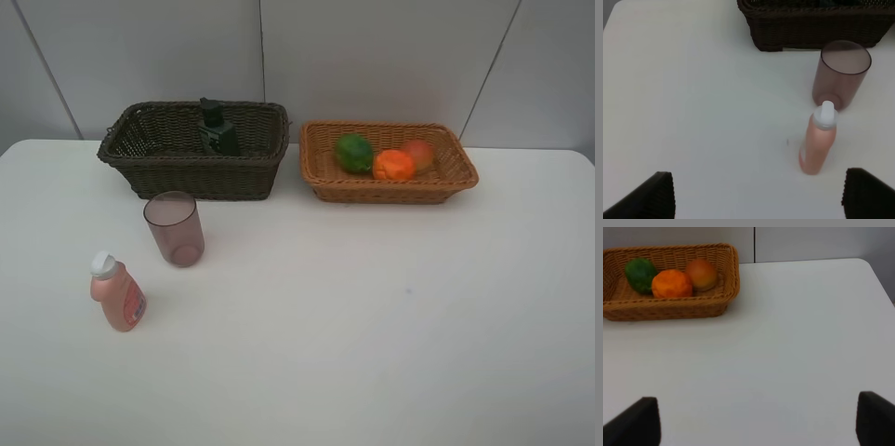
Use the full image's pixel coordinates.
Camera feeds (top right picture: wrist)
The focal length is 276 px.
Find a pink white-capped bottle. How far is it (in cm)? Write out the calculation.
Pixel: (818, 146)
Edge pixels: (806, 133), (833, 142)
Apparent span = √((833 - 806)² + (142 - 133)²) = 28 px
True span ≈ 3.4 cm
Distance = focal length × true span / apparent span = 276 × 3.4 / 28 = 33.5 cm
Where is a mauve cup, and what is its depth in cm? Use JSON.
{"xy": [841, 72], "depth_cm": 37.5}
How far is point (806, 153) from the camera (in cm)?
36.5
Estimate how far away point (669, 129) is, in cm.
43.5
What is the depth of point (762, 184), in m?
0.385
